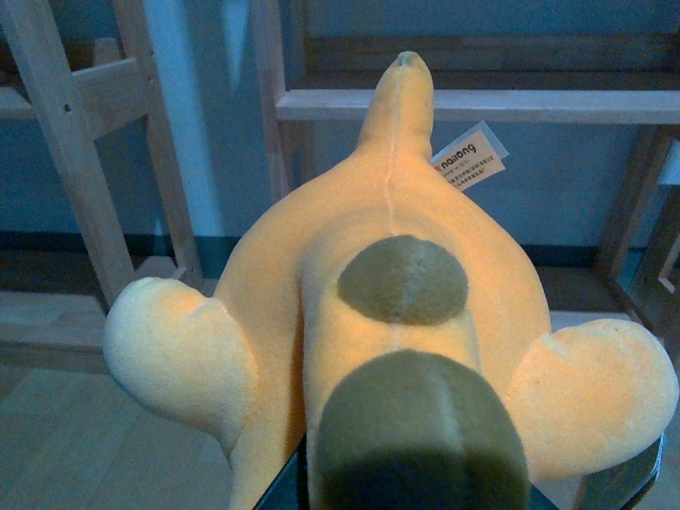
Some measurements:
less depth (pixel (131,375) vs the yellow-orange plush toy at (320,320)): yellow-orange plush toy at (320,320)
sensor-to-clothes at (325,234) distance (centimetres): no clothes in view
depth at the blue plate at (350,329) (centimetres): not found
